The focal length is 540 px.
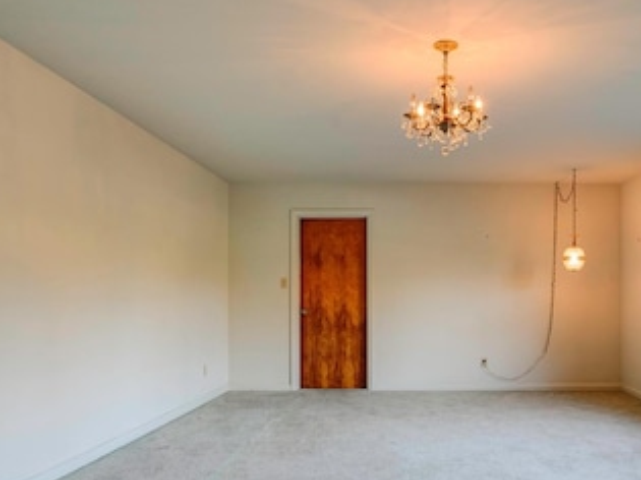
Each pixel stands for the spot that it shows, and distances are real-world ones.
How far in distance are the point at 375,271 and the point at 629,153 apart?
3013mm

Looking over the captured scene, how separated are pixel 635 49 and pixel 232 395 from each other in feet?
16.9

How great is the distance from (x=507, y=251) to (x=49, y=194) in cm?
457

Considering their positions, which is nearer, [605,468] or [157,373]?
[605,468]

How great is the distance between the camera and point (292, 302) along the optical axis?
6584 mm

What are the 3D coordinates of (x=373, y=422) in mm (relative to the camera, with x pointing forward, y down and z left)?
(4689, 1625, -483)

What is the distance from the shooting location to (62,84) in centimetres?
385

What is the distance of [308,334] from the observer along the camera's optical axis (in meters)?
6.57

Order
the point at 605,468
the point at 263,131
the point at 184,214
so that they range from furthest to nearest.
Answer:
1. the point at 184,214
2. the point at 263,131
3. the point at 605,468

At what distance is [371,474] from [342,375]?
125 inches

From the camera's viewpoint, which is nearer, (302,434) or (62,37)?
(62,37)

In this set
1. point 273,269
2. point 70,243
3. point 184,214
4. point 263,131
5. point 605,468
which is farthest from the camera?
point 273,269

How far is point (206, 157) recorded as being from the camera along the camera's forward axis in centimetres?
568

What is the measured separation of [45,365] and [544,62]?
3387 mm

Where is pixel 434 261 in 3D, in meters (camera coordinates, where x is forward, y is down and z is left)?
(6.33, 0.26, -1.38)

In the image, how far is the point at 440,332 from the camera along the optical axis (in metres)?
6.25

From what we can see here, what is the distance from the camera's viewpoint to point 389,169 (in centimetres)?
585

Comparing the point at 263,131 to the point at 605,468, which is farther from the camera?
the point at 263,131

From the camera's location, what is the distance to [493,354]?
6095 mm

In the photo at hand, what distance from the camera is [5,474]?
3138mm

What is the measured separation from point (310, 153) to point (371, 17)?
8.68 feet

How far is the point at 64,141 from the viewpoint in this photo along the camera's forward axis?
3.86 metres

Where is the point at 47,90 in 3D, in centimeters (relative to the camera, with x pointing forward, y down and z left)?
(372, -85, 155)
